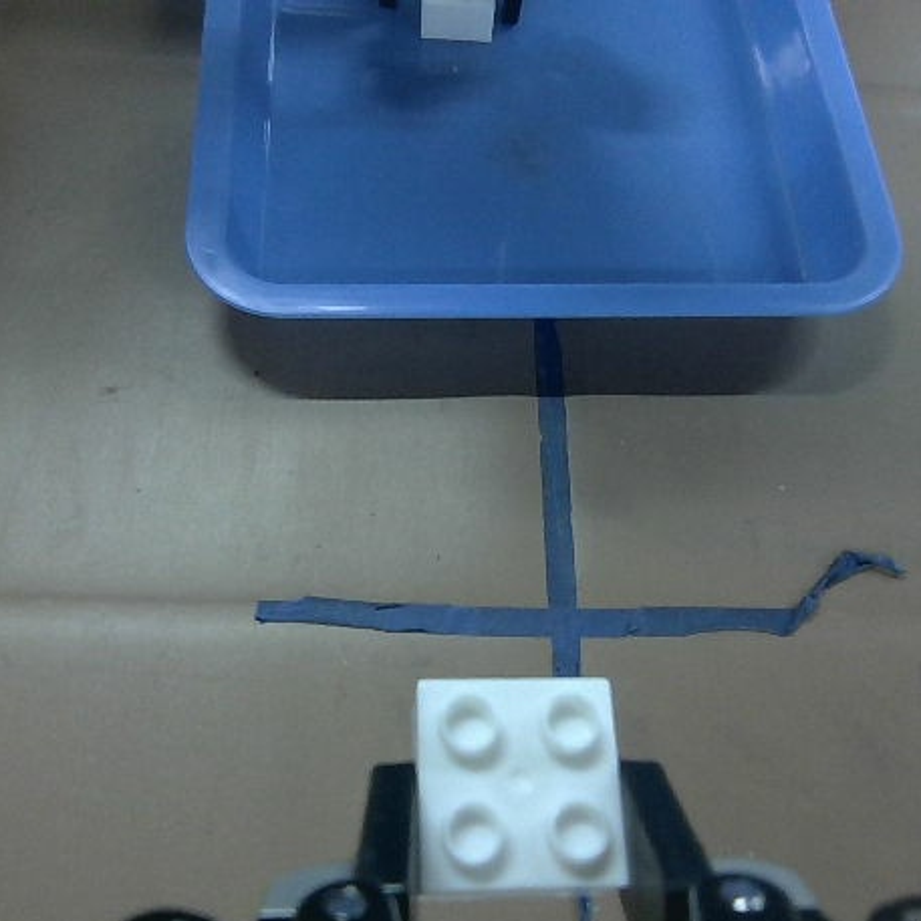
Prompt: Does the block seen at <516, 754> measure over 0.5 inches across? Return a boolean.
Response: True

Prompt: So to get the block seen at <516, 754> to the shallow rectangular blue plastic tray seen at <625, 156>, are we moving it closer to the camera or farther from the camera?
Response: Farther.

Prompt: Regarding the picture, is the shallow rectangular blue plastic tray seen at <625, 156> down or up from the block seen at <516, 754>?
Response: Up.

